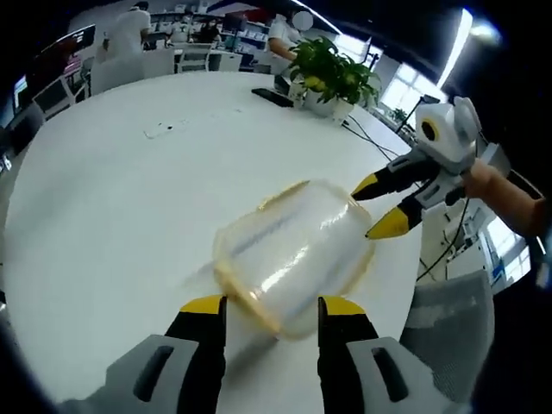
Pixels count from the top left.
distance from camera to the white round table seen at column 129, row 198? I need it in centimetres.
19.4 centimetres.
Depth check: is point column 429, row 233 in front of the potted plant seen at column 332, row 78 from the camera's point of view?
No.
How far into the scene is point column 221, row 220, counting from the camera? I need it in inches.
8.8 inches.
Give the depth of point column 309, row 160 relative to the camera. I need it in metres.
0.382 metres.
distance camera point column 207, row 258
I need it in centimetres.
18.9 centimetres.
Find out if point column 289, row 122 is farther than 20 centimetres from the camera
Yes.
